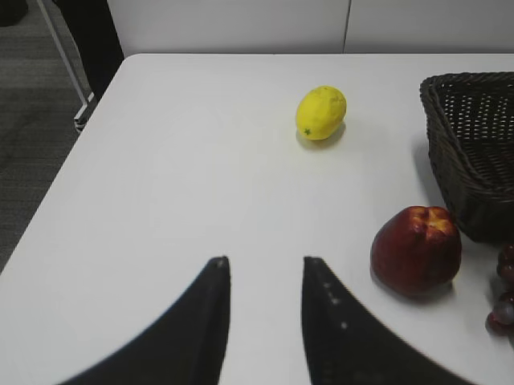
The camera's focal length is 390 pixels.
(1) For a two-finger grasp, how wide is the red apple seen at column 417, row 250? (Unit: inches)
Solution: It's about 3.2in across.
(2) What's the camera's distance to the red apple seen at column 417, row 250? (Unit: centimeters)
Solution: Maybe 31.7cm.
